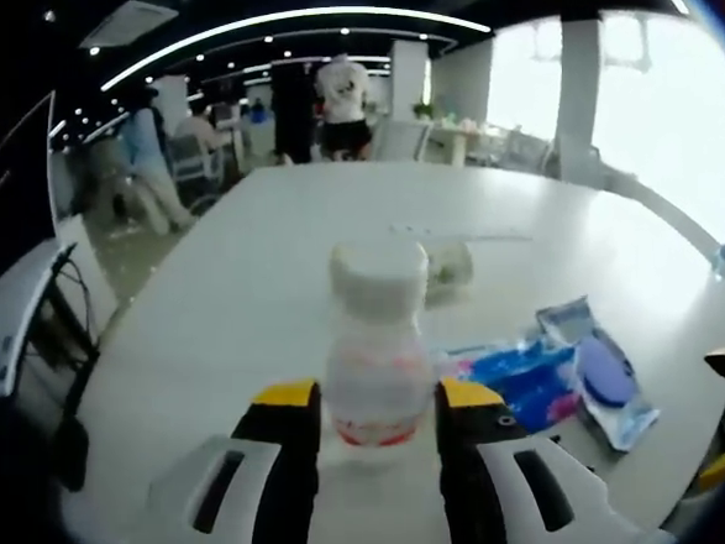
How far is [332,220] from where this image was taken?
1.652 feet

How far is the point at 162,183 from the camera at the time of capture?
6.081 feet

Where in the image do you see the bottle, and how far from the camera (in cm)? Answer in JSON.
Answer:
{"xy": [377, 352], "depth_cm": 9.0}

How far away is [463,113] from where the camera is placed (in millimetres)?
4164

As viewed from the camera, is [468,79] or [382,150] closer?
[382,150]

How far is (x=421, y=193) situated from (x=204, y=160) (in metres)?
2.428

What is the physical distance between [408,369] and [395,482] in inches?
5.32

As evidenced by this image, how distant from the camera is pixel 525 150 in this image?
2064mm

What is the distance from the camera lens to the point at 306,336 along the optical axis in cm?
27.1

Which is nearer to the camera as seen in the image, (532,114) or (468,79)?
(532,114)

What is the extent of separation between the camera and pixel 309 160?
2.230m

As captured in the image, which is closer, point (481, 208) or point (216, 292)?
point (216, 292)

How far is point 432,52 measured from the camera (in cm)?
429.3

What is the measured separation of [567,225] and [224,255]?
0.788 metres

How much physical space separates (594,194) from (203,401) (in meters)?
1.565

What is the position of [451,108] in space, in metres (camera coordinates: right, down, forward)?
(1.832, -3.451, 4.518)

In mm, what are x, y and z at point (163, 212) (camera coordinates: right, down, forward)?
(-2008, -592, 2030)

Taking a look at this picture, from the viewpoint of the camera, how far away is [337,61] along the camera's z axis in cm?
194.0
